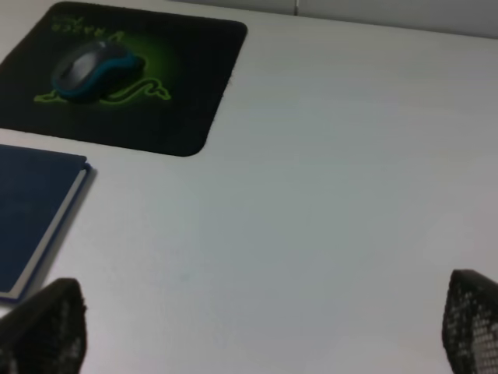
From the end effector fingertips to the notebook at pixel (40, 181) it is 0.39 metres.
